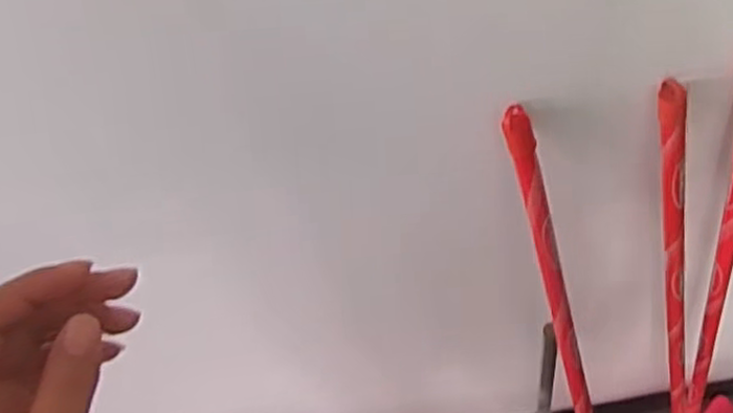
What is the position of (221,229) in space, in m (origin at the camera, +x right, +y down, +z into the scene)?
(-0.139, 0.021, 0.829)

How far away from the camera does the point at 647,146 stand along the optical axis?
64.3 cm

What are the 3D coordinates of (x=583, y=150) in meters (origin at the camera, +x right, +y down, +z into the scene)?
(0.199, -0.051, 0.645)

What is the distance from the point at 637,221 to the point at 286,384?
62.5cm

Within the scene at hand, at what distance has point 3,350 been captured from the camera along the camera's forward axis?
34.7 cm

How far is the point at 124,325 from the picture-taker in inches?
15.21

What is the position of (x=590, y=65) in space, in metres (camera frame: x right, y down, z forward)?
(0.186, -0.117, 0.584)

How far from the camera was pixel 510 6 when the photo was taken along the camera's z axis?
57.0 cm

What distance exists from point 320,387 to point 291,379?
5.3 centimetres

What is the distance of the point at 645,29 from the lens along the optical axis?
22.11 inches

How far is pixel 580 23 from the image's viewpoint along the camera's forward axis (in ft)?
1.873

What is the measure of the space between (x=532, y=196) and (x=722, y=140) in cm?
20.3

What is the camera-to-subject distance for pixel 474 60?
58.4cm

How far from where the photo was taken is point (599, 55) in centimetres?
58.0

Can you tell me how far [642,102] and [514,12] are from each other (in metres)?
0.136

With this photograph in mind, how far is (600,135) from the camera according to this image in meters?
0.629

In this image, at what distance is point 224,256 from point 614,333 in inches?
25.47

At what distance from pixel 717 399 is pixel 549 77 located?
109.6 centimetres
